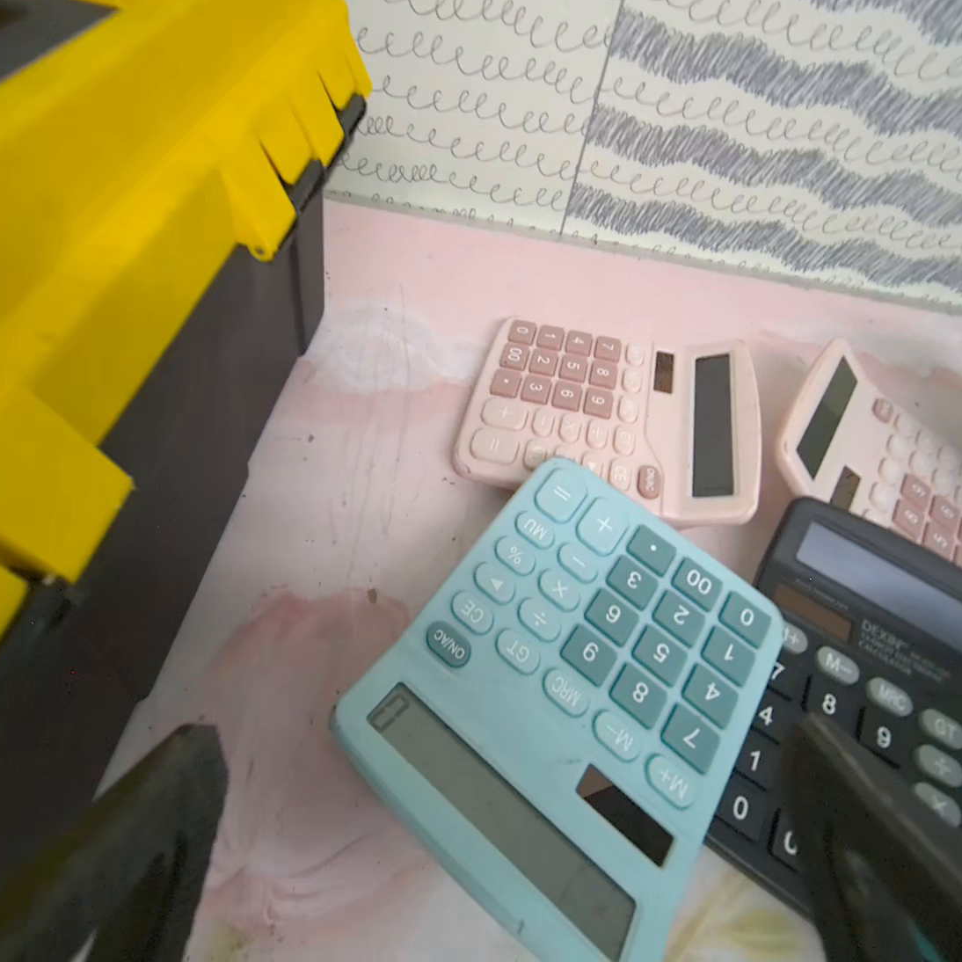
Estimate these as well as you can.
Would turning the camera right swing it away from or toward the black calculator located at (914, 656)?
toward

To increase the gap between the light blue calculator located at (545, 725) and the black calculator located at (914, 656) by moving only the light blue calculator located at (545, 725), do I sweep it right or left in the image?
left

